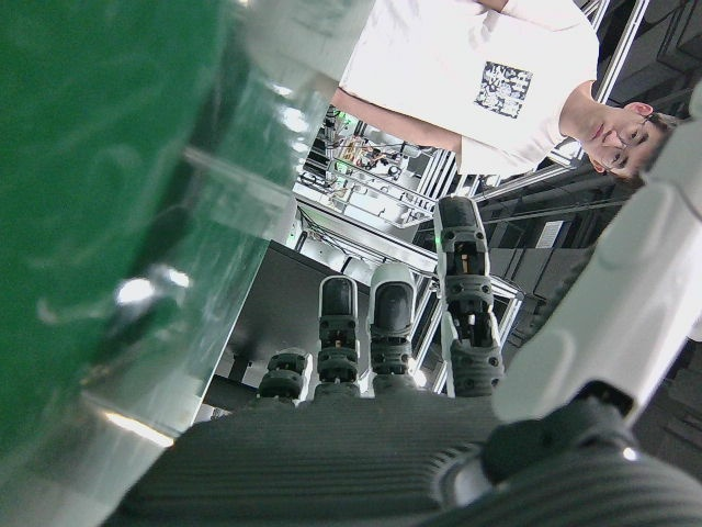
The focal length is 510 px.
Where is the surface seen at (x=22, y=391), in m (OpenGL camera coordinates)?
(-0.044, -0.017, -0.068)

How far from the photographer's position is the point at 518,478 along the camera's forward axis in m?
0.065

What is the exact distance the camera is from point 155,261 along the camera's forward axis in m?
0.099

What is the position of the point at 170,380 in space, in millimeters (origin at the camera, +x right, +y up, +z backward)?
(-65, -40, -181)

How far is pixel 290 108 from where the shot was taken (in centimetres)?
18.0

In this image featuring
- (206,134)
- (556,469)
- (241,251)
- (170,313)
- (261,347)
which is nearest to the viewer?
(556,469)

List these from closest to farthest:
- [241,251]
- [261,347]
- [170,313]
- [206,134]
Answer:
[206,134]
[170,313]
[241,251]
[261,347]

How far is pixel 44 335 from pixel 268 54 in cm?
7.5

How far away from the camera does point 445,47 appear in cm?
127.1

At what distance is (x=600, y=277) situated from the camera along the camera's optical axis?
0.078 meters

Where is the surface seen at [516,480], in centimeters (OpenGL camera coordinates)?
(2.1, -2.7, -6.5)

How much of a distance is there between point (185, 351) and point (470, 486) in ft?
0.464

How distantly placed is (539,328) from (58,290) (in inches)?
2.82

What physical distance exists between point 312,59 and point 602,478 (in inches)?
6.25

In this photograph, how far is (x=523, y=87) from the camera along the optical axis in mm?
1302

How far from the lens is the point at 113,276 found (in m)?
0.081

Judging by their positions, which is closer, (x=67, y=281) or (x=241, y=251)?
(x=67, y=281)

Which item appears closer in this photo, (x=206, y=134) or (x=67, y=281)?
(x=67, y=281)

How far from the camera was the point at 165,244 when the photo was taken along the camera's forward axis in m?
0.100

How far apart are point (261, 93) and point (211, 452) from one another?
83mm

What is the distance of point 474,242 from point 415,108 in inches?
48.79

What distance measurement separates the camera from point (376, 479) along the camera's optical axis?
0.076m
